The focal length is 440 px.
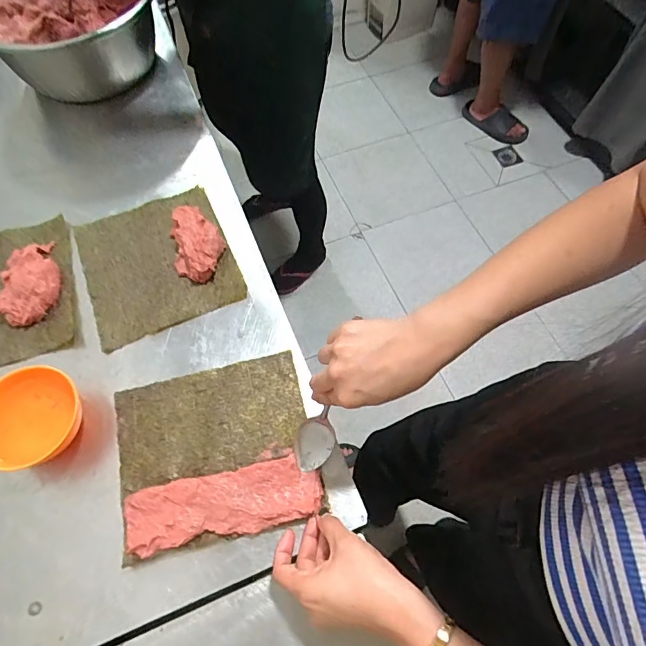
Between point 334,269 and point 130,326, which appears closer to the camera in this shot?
point 130,326

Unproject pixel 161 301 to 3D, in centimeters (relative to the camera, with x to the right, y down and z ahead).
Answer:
(-20.4, -2.7, 55.0)

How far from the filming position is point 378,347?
1.148 ft

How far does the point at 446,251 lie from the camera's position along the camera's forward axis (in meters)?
1.62

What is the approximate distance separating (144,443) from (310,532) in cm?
20.1

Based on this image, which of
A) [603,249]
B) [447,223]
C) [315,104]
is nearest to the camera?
[603,249]

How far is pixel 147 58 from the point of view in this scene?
74.3 cm

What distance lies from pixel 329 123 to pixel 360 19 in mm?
833

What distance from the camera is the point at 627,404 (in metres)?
0.18

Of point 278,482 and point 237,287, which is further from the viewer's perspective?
point 237,287

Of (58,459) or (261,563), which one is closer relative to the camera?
(261,563)

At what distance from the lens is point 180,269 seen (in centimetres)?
56.7

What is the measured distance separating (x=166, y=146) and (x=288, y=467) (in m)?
0.53

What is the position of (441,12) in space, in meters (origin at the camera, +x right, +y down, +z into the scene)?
(0.602, -1.580, 2.223)

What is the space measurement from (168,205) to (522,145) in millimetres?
1685

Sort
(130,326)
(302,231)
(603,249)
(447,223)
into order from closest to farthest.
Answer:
(603,249) < (130,326) < (302,231) < (447,223)

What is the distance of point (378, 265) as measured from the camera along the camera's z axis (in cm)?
157.2

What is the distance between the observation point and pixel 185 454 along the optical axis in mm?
463

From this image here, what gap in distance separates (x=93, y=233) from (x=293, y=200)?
2.823 ft

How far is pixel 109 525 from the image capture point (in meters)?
0.44

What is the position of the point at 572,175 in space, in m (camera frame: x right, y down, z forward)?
(1.002, -0.594, 1.750)

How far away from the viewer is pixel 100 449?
469 mm

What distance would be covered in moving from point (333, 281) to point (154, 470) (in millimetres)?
1117
